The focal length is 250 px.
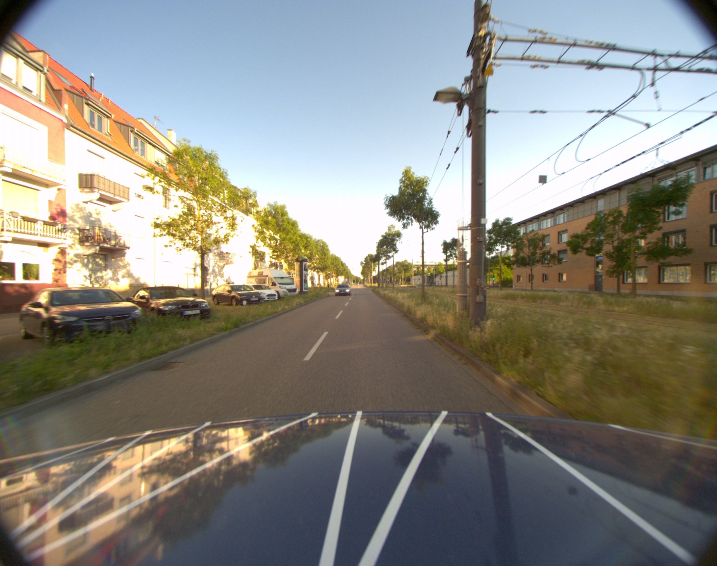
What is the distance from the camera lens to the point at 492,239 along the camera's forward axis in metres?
27.1

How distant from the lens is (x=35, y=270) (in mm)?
13594

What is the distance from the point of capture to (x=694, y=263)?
2481 cm

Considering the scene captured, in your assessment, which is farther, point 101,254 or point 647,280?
point 647,280

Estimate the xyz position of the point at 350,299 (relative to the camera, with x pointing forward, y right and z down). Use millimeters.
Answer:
(24059, -893, 1303)

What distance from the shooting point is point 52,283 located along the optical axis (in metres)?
14.0

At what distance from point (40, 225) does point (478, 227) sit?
2052cm

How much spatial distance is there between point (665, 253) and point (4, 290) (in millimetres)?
46463

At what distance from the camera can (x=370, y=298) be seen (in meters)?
26.3

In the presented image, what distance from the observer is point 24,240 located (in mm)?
12230

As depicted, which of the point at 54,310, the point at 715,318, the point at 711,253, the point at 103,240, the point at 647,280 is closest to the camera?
the point at 54,310

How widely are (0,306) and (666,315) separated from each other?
2897cm

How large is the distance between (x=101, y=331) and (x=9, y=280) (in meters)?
13.2

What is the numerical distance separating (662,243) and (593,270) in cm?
1247

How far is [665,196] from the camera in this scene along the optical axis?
12.6 m

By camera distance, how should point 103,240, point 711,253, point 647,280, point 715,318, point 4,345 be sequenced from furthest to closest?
1. point 647,280
2. point 711,253
3. point 103,240
4. point 715,318
5. point 4,345

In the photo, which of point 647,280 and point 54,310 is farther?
point 647,280

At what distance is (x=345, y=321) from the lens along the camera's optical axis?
433 inches

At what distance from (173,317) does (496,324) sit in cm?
1028

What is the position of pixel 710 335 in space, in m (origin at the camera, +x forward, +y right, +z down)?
(7.56, 10.52, 1.48)

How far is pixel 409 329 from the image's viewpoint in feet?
29.0

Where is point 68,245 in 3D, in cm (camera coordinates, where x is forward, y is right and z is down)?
(1406, -1628, -225)

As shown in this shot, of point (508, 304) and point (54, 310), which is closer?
point (54, 310)
